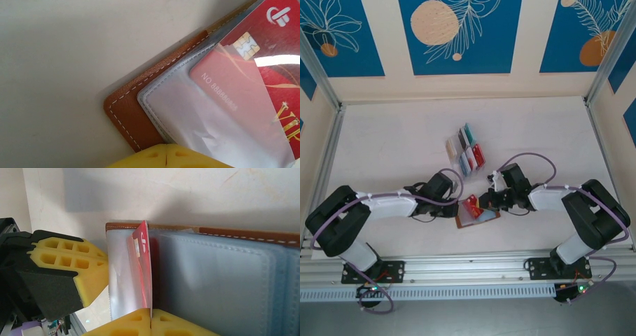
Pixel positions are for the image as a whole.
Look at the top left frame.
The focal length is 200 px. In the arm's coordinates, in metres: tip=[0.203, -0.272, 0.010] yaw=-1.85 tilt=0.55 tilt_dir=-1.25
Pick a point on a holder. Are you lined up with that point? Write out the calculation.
Holder: at (127, 110)
Spot straight below the gripper: (166, 153)
Gap right in the image ≈ -0.019 m
Gap up in the image ≈ 0.025 m
Image right, in the arm's axes = (cos(yaw), sin(yaw)) = (cos(-1.85), sin(-1.85)) = (-0.276, -0.961)
Image up, in the arm's axes = (-sin(yaw), cos(yaw)) = (0.961, -0.276)
Move = gap right · image right + gap up · image up = -0.019 · (-0.276, -0.961) + 0.025 · (0.961, -0.276) = (0.029, 0.011) m
New position = tip + move = (0.203, -0.272) + (0.029, 0.011) = (0.232, -0.261) m
Length of the move = √(0.029² + 0.011²) = 0.031 m
Lined up (within 0.02 m)? 0.031 ≥ 0.02, so no
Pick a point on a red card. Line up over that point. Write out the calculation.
Red card: at (285, 54)
Spot straight below the gripper: (166, 153)
Gap right in the image ≈ 0.047 m
Gap up in the image ≈ 0.045 m
Image right, in the arm's axes = (cos(yaw), sin(yaw)) = (cos(-1.85), sin(-1.85)) = (-0.276, -0.961)
Image up, in the arm's axes = (-sin(yaw), cos(yaw)) = (0.961, -0.276)
Move = gap right · image right + gap up · image up = 0.047 · (-0.276, -0.961) + 0.045 · (0.961, -0.276) = (0.030, -0.058) m
New position = tip + move = (0.203, -0.272) + (0.030, -0.058) = (0.233, -0.330) m
Length of the move = √(0.030² + (-0.058)²) = 0.065 m
Lined up to begin with (within 0.02 m)? 0.065 ≥ 0.02, so no
